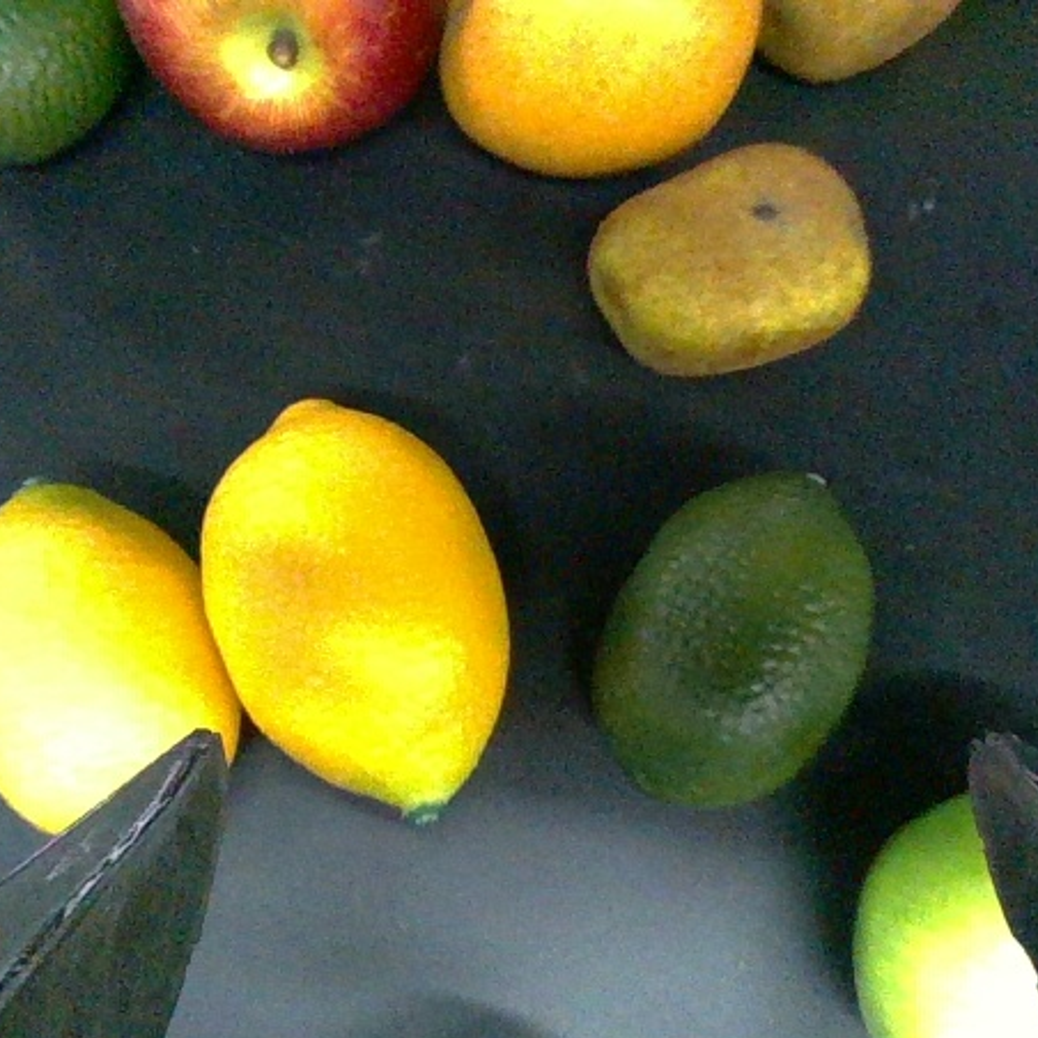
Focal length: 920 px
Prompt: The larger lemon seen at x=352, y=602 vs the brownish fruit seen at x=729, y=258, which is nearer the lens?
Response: larger lemon

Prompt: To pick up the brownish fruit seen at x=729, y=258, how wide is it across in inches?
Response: 2.7

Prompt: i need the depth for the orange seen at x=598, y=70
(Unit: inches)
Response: 9.0

